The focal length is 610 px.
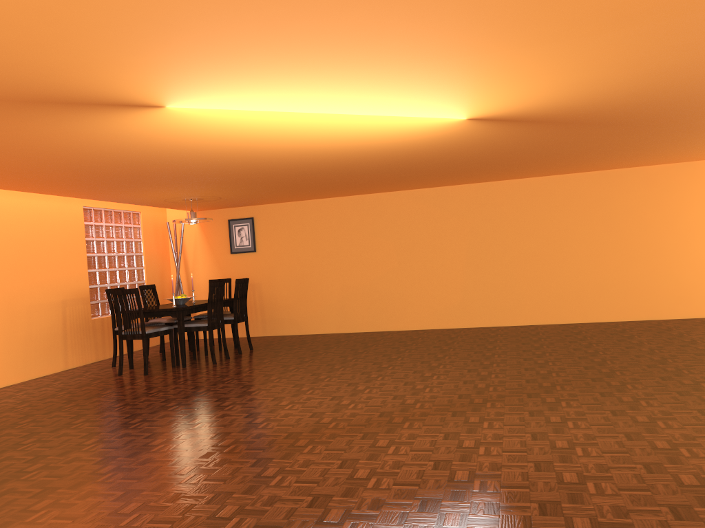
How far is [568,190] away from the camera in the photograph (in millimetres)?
6982

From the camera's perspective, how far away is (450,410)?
3531 millimetres

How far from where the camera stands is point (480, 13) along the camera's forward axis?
2064 mm

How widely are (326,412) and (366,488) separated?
1.30 metres

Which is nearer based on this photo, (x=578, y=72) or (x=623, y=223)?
(x=578, y=72)

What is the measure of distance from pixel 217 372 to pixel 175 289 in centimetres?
282

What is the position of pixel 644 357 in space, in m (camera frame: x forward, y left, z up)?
(4.71, -2.25, -0.72)

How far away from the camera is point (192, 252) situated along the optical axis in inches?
323

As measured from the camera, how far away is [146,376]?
5.50m

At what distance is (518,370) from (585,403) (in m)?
1.08

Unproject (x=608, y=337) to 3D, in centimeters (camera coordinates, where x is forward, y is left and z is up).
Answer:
(577, -242, -70)

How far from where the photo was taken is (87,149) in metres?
3.77

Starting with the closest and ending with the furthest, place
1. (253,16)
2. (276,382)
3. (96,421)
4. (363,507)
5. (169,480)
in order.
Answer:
(253,16)
(363,507)
(169,480)
(96,421)
(276,382)

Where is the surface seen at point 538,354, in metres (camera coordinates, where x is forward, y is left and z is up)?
(5.17, -1.57, -0.77)

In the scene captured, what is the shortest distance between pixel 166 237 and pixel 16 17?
6594 mm

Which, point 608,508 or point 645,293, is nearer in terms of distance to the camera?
point 608,508

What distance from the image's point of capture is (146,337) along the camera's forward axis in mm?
5599

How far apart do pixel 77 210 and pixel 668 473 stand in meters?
6.11

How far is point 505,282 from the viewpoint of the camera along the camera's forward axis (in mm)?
7184

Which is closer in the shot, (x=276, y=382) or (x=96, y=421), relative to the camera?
(x=96, y=421)

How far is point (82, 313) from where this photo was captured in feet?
21.5

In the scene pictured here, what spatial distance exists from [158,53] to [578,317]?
19.5 ft

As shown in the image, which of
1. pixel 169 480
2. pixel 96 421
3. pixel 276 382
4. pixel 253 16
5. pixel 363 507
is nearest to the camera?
pixel 253 16
